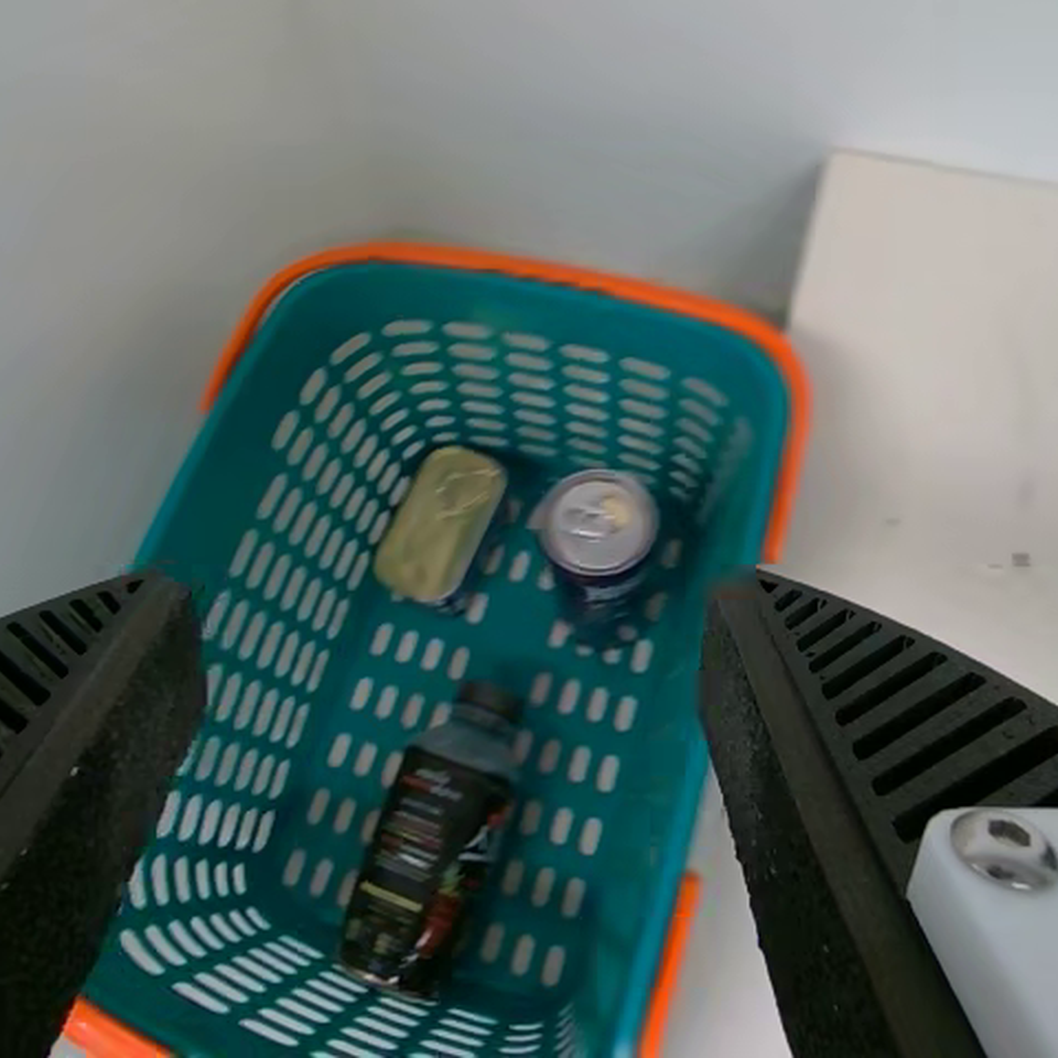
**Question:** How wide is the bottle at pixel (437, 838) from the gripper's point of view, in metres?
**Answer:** 0.060

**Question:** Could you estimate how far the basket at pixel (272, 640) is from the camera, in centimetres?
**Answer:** 47.8

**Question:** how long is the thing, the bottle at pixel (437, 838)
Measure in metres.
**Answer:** 0.160

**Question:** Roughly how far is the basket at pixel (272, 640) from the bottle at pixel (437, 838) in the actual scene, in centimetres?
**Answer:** 14.0

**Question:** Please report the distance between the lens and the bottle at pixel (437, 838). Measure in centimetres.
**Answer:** 44.5

